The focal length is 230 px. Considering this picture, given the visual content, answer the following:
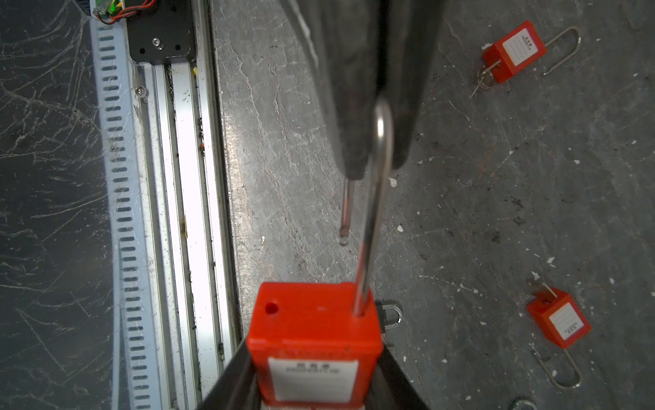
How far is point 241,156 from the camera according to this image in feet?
0.884

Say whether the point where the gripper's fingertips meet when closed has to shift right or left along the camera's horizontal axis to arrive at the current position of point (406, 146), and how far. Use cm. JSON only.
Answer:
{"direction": "right", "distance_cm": 2.3}

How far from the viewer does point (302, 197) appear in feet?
0.885

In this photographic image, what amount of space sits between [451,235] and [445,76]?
0.174m

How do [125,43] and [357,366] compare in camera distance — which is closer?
[357,366]

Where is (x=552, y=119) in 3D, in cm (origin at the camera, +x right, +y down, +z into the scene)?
(27.9, -9.3, 26.8)

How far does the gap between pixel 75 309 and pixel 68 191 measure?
5.09 inches

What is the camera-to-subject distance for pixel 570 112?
10.53 inches

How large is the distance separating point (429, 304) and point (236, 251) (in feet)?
0.771

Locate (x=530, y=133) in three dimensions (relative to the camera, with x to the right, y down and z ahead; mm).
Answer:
(254, -79, 268)

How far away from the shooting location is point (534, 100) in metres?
0.267

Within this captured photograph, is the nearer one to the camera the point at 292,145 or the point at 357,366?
the point at 357,366

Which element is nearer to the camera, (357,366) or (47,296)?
(357,366)

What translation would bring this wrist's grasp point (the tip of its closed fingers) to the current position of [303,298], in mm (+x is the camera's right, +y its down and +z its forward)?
(-2, -22, -19)

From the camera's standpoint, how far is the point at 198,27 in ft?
0.876

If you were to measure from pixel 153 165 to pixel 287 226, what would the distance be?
16.8cm

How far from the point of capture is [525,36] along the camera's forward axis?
246mm

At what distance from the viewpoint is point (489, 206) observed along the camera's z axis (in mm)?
270

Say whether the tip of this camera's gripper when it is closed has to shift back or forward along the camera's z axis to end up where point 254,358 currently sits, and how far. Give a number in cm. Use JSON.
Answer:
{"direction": "back", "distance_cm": 2.7}

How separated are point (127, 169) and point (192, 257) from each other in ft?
0.398

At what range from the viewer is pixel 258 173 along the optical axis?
270mm

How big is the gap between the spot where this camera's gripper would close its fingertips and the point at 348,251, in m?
0.181

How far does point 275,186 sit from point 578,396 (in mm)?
429

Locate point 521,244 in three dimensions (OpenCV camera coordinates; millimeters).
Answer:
(245, 43, 271)

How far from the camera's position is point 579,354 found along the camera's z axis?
10.76 inches
